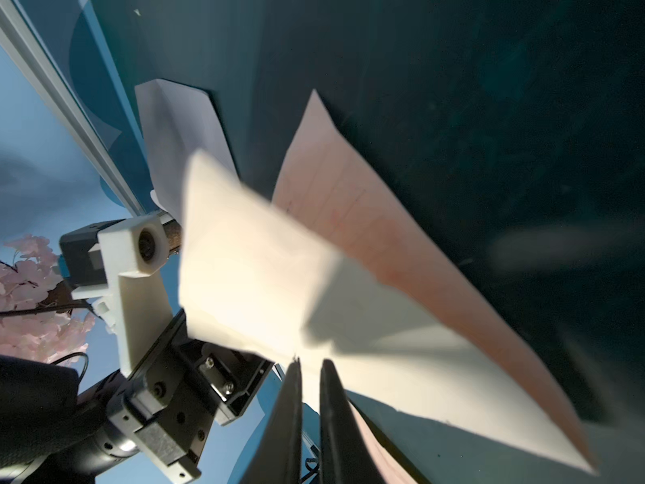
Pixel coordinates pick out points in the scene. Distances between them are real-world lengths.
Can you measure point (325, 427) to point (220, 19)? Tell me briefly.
Just about 13.2 cm.
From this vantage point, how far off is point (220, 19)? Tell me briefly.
Looks like 9.6 cm.
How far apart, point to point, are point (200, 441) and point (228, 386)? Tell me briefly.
Roughly 2.9 cm.
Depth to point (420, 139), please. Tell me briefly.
6.1 cm.
